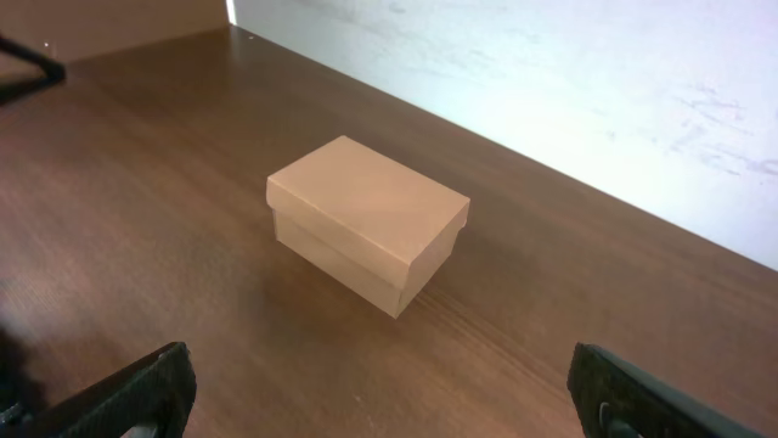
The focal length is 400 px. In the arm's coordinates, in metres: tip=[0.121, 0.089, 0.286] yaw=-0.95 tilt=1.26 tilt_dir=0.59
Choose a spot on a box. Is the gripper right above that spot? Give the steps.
Box: pixel (368, 218)
Going straight down, the gripper lands: below the image
Offset right in the image ≈ 0.003 m
Offset up in the image ≈ 0.264 m
Image right, in the arm's axes = (cos(yaw), sin(yaw)) = (cos(-0.95), sin(-0.95)) = (0.582, -0.813)
Image up, in the arm's axes = (-sin(yaw), cos(yaw)) = (0.813, 0.582)
Move = offset right * image right + offset up * image up = 0.003 * (0.582, -0.813) + 0.264 * (0.813, 0.582) = (0.216, 0.151) m
Target = tip + move = (0.121, 0.089) + (0.216, 0.151) = (0.337, 0.240) m
Length of the move = sqrt(0.216^2 + 0.151^2) = 0.264 m
Lined up (within 0.02 m)? 0.264 >= 0.02, so no
